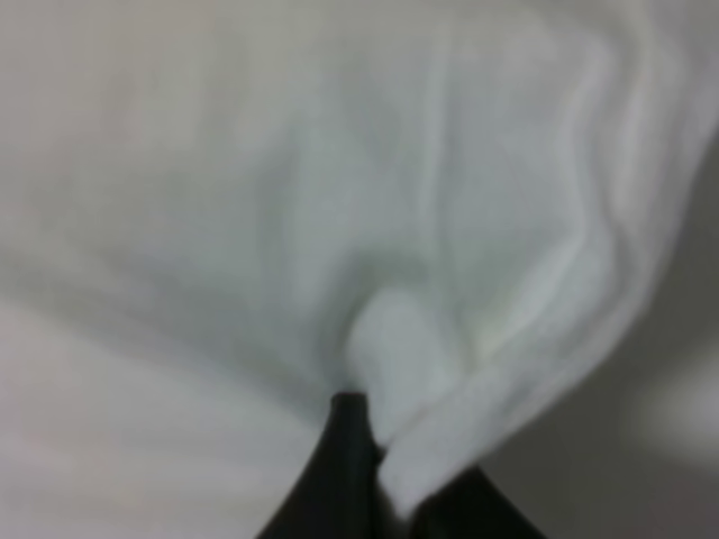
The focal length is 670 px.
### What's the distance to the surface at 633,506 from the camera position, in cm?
11.5

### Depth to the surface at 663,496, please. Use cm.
10.3

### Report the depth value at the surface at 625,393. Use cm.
12.7

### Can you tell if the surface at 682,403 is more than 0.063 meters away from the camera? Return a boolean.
true

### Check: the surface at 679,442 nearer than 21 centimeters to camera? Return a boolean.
true

